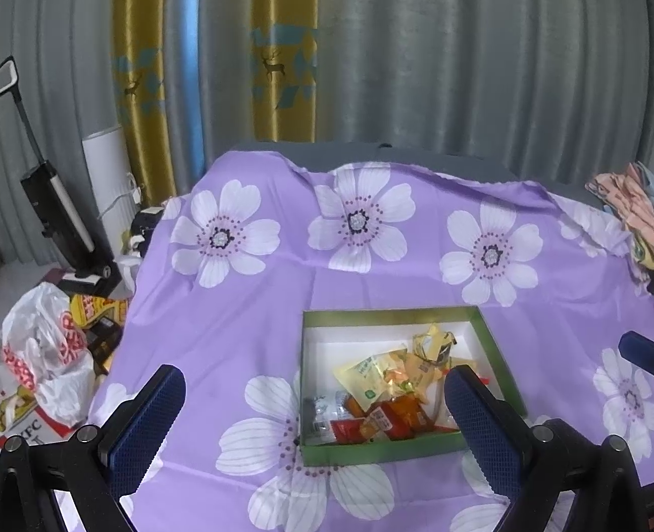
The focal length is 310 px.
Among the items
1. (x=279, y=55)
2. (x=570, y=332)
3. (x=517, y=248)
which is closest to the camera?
(x=570, y=332)

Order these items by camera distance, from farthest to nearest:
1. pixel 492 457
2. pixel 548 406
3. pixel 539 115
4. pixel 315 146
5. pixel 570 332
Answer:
1. pixel 539 115
2. pixel 315 146
3. pixel 570 332
4. pixel 548 406
5. pixel 492 457

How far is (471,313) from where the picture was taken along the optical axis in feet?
1.45

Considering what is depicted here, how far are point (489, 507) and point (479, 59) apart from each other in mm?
1124

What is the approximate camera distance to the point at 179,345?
431mm

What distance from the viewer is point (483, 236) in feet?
1.94

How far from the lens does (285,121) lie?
2.950 ft

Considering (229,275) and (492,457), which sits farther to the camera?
(229,275)

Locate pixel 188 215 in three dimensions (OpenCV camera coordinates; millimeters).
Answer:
(-295, -110, 611)

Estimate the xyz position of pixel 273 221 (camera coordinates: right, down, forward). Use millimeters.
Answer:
(-110, -91, 630)

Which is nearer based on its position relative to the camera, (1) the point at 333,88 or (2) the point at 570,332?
(2) the point at 570,332

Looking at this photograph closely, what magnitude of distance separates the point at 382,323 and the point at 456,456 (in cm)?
21.6

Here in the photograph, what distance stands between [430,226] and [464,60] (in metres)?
0.64

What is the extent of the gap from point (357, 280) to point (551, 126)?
3.147ft

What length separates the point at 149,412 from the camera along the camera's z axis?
0.08 m

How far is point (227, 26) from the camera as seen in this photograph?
729mm

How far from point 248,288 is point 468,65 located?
3.089ft

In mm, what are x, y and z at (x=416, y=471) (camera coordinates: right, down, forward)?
(108, 240, 297)

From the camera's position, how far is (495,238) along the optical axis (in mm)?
586

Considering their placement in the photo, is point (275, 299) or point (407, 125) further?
point (407, 125)

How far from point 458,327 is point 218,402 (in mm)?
374

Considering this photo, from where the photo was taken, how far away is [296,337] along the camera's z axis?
46.3 cm

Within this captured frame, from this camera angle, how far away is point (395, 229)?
0.61 metres
